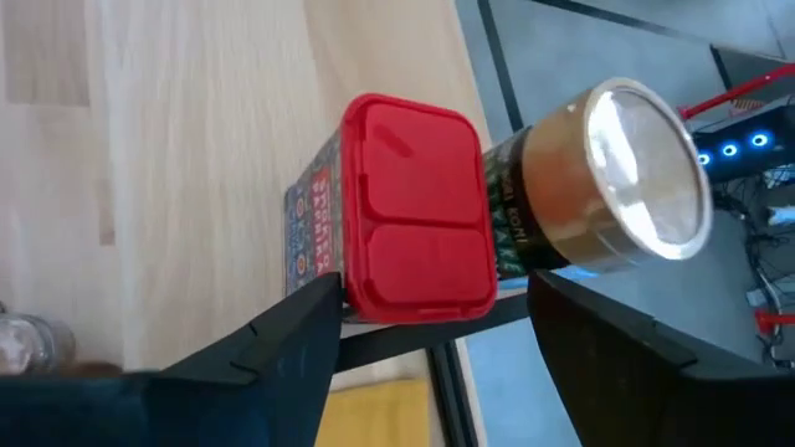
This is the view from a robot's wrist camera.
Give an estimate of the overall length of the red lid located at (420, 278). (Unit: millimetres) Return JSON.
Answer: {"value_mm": 62}
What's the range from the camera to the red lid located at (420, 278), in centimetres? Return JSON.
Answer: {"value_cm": 10.4}
